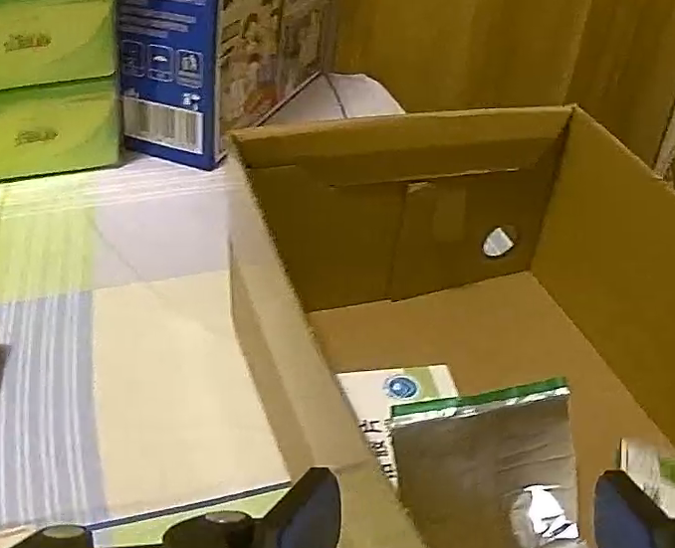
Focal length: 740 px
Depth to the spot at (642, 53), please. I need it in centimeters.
85.1 cm
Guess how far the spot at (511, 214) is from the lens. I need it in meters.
0.457 m
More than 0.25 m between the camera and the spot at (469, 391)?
yes
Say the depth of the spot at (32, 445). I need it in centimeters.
36.0 cm
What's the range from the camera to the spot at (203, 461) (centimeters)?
36.2 cm
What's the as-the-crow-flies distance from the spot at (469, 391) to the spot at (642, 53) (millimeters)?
637 mm
